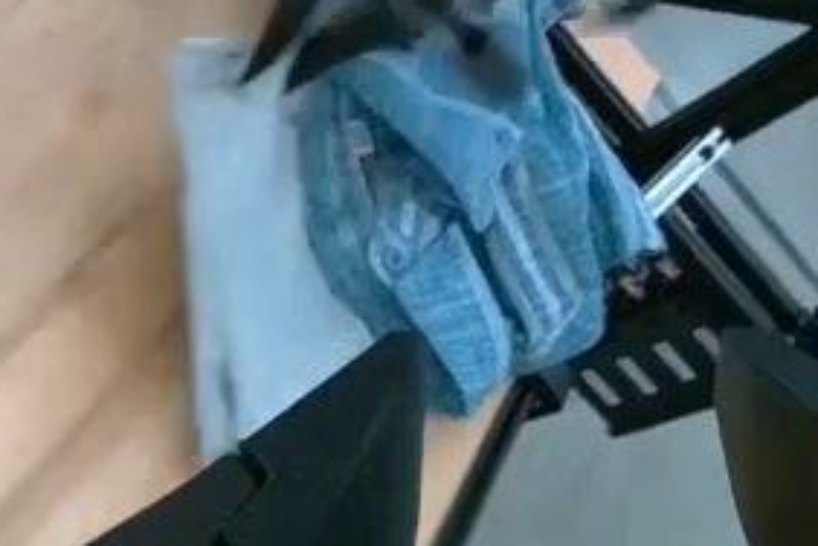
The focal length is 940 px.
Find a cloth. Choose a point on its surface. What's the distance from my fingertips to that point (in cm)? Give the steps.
Where the fingertips would meet: at (564, 363), depth ≈ 11.0 cm
Cloth: at (480, 216), depth ≈ 53.9 cm
Forward = object depth - fingertip depth = 53.9 - 11.0 = 42.9 cm
Right of the fingertips ≈ -0.9 cm
Down from the fingertips ≈ -0.9 cm
Straight-line distance = √(forward² + right² + down²) = √(42.9² + (-0.9)² + (-0.9)²) = 42.9 cm
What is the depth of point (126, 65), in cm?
50.2
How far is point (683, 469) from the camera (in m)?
2.184
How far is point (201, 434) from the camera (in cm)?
43.9
